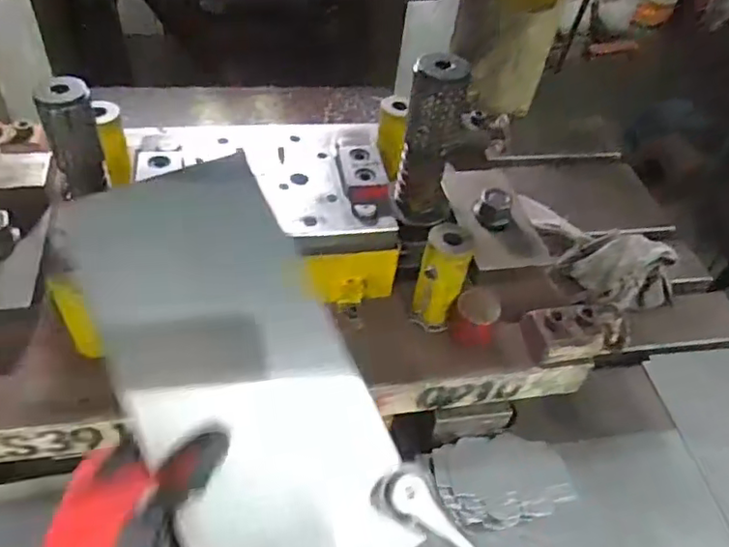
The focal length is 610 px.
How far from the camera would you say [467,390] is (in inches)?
21.51

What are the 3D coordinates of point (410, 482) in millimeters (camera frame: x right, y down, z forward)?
(25, 112, 325)

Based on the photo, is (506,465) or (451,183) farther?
(451,183)

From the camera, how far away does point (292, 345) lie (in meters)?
0.353

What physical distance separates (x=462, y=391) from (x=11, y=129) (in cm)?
54.6

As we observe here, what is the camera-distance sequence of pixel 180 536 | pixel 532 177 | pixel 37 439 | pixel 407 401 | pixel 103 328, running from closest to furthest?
pixel 180 536 → pixel 103 328 → pixel 37 439 → pixel 407 401 → pixel 532 177

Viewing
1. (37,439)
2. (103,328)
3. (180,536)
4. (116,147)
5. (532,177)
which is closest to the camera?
(180,536)

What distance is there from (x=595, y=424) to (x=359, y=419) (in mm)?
445

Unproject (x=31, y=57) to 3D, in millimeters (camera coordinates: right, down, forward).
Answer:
(-562, -365, 1025)

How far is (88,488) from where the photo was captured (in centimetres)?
29.1

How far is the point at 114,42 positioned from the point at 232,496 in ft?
7.353

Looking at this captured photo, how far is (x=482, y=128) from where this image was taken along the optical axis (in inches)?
29.39

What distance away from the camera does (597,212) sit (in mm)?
1015

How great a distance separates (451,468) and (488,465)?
0.037m

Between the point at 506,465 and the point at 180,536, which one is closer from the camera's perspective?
the point at 180,536

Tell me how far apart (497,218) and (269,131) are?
0.833 feet

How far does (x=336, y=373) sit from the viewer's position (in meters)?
0.352

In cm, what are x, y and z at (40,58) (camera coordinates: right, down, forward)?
(-57.0, -37.8, 106.6)

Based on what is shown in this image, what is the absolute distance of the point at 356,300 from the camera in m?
0.569

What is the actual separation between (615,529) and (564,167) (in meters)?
0.640

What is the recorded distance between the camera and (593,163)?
1.038 meters

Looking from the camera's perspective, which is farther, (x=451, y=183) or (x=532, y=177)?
(x=532, y=177)

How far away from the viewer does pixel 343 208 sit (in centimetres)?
54.4
